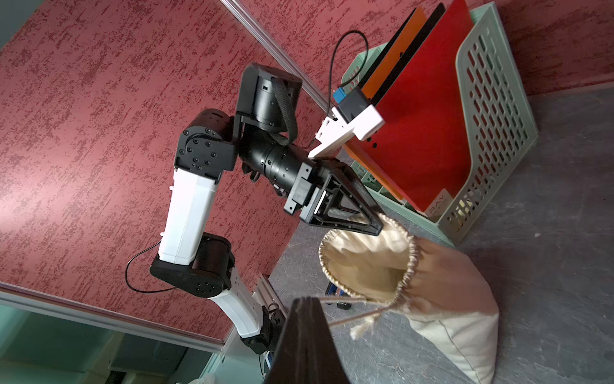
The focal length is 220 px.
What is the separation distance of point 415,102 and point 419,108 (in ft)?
0.040

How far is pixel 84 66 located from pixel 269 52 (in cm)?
55.2

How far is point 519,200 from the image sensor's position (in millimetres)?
387

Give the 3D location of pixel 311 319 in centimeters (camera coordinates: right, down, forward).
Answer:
(0.3, 4.5, 8.0)

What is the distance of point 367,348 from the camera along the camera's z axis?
454 millimetres

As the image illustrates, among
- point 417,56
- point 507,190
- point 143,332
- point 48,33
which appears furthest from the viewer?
point 143,332

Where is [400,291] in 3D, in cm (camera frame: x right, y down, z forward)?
(8.4, 8.3, 18.6)

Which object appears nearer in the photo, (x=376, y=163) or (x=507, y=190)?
(x=376, y=163)

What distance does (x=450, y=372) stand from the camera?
344 millimetres

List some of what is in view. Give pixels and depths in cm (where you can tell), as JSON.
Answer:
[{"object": "thin cords", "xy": [352, 301]}, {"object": "green file rack", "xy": [492, 132], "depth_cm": 36.7}]

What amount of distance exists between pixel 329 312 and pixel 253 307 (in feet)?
0.656

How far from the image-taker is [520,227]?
36.7 cm

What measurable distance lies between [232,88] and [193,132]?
60.0 cm

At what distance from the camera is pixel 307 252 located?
0.759 meters

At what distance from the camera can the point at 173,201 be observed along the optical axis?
0.306 metres

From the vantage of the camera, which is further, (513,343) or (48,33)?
(48,33)

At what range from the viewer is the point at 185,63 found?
2.302 feet

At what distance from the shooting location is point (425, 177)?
0.377 m
